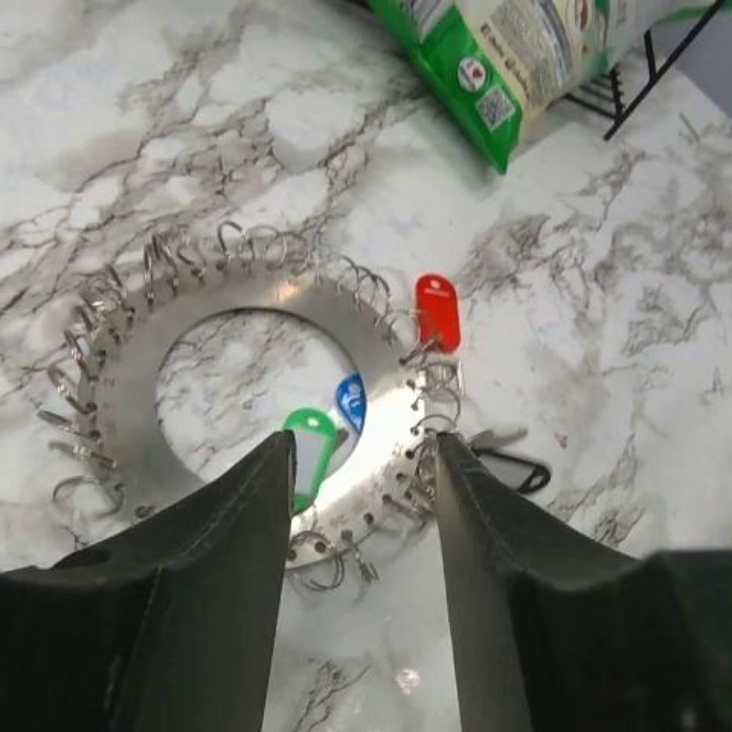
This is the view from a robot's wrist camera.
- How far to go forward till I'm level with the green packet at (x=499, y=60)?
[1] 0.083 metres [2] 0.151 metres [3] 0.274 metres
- 3
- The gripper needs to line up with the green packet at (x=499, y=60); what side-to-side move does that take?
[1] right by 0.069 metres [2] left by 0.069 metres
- 1
